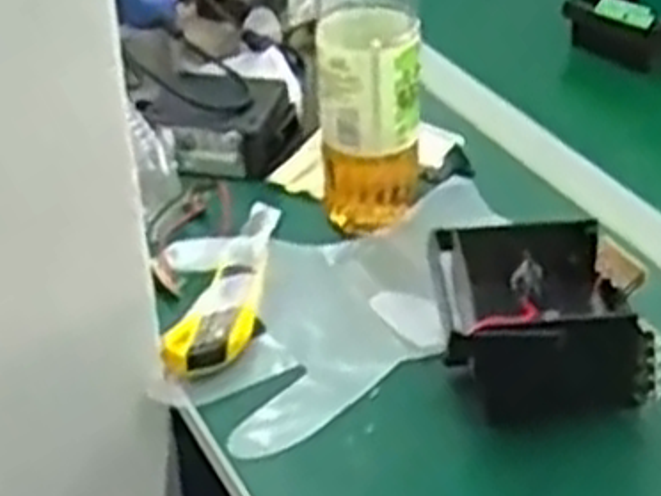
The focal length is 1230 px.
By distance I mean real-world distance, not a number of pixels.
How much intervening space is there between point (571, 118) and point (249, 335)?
448 millimetres

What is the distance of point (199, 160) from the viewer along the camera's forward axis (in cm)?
88.3

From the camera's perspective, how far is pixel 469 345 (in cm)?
59.0

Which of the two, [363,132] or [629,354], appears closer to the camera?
[629,354]

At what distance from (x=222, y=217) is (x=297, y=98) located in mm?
170

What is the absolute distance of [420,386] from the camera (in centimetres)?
67.4

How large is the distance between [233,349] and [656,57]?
1.651 feet

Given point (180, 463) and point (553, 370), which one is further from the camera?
point (180, 463)

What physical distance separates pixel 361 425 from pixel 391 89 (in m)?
0.21

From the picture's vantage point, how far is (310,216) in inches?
32.43

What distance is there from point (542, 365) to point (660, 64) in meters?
0.49

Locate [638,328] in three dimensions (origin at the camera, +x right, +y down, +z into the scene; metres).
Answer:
(0.148, 0.039, 0.583)

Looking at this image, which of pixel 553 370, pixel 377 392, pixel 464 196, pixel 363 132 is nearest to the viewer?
pixel 553 370

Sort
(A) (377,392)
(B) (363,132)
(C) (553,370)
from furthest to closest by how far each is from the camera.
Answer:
1. (B) (363,132)
2. (A) (377,392)
3. (C) (553,370)

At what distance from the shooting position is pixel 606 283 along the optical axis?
2.169 feet

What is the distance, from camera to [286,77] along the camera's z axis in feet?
2.98

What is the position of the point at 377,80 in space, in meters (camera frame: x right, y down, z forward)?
(0.028, -0.099, 0.729)

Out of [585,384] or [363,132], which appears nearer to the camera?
[585,384]

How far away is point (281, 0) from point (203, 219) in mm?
335

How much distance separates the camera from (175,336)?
2.250 feet

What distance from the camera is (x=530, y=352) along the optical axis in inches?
23.18

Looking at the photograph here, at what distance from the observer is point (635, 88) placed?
3.366 feet

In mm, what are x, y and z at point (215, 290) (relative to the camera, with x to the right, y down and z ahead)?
(-66, 25, 715)
